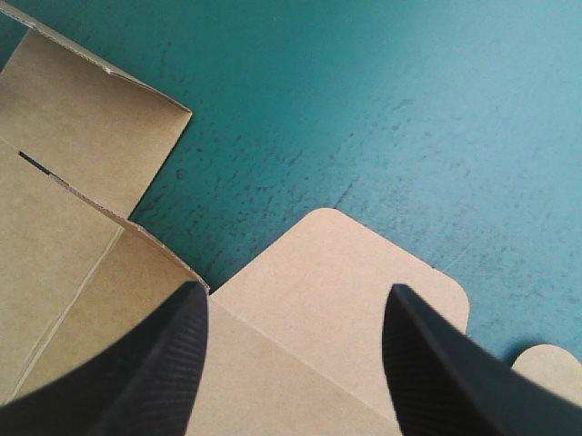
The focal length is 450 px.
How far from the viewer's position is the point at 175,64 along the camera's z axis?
14.93 inches

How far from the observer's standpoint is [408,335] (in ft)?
0.33

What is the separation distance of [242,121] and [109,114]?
0.11 metres

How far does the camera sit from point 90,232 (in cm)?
36.1

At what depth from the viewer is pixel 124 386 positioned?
0.07 meters

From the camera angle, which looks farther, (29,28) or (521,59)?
(29,28)

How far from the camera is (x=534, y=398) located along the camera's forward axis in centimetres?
7.0

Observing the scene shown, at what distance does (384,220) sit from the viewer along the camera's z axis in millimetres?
324

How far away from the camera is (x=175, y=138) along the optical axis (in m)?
0.36

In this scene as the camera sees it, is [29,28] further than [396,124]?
Yes

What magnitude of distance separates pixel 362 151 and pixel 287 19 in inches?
5.05

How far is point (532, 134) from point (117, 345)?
31.5 centimetres

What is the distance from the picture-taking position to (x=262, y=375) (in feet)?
1.03

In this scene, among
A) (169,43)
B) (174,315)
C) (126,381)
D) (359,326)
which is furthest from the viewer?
(169,43)

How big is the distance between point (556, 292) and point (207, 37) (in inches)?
12.71

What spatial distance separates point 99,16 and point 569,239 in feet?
1.36

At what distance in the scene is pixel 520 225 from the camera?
12.07 inches

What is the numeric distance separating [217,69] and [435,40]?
172 millimetres

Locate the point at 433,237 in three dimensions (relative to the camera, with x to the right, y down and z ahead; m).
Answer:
(0.100, 0.028, 0.316)

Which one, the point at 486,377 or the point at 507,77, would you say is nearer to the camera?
the point at 486,377

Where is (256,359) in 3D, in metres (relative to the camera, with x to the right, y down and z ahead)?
(-0.023, 0.114, 0.316)

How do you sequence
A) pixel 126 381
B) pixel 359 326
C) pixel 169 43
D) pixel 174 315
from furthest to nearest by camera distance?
1. pixel 169 43
2. pixel 359 326
3. pixel 174 315
4. pixel 126 381

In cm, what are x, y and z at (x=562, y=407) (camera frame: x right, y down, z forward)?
(4.1, 3.2, 6.8)
